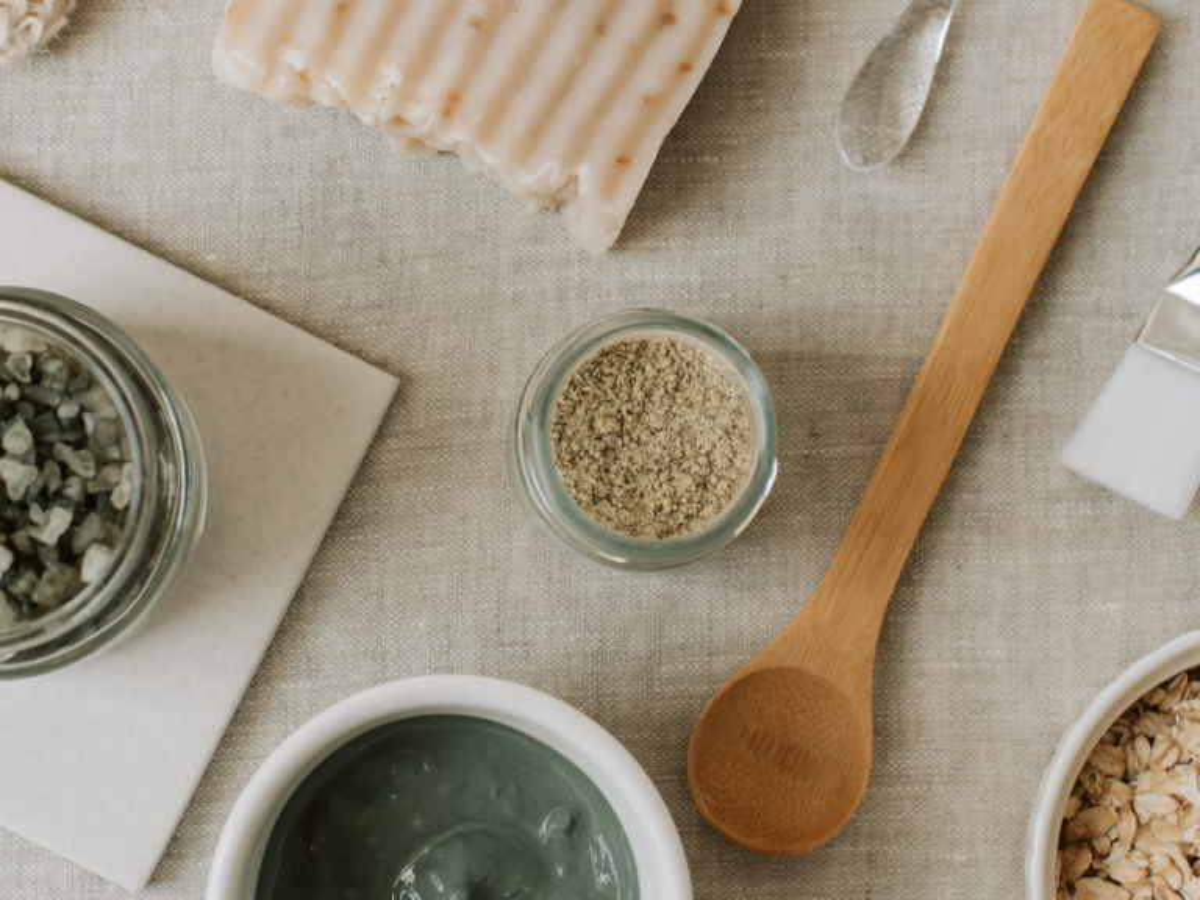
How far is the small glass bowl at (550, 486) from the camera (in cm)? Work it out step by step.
Endpoints: (509, 445), (777, 445)
Real size ≈ 5.7 cm
Size in pixels = 777 − 509 = 268 px
Focal length ≈ 2100 px
Distance from the camera = focal length × real size ÷ size in pixels = 2100 × 5.7 ÷ 268 = 44.7 cm
